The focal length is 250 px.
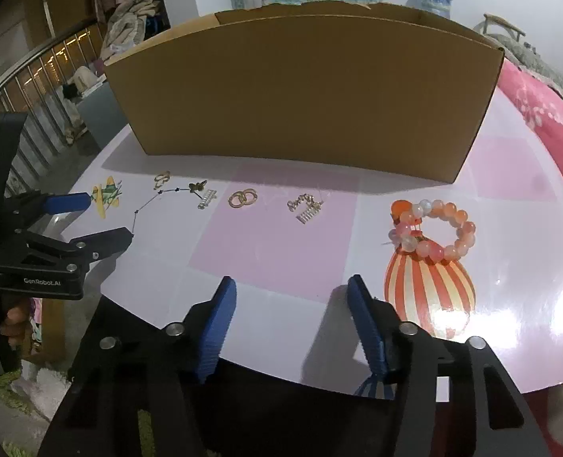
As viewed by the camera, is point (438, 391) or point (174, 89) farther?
point (174, 89)

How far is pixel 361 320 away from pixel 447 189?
12.2 cm

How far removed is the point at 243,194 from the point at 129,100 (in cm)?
13.6

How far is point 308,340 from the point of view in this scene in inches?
4.30

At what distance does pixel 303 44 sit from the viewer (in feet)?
0.324

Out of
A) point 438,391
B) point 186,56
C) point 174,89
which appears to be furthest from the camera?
point 174,89

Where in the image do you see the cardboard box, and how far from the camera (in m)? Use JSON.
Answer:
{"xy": [299, 92], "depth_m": 0.127}

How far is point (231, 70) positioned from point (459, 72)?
0.130 metres

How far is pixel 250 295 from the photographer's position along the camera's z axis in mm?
126

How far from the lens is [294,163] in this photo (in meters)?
0.177

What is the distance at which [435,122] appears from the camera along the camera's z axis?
113 millimetres

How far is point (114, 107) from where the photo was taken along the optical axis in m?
0.999

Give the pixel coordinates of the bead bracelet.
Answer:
(432, 229)

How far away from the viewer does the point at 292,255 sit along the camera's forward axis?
136 millimetres

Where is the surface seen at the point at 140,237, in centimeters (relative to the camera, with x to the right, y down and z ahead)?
(-10.4, 0.7, 15.9)

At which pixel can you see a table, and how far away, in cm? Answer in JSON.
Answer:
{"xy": [287, 247], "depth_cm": 13.9}

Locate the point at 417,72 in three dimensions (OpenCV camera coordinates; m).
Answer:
(0.069, -0.081, 0.092)

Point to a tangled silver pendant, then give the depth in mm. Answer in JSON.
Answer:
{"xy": [306, 205], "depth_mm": 154}

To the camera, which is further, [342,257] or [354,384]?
[342,257]

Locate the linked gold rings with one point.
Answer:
(243, 198)

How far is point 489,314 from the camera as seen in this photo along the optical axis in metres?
0.093

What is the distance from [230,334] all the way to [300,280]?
0.047 m
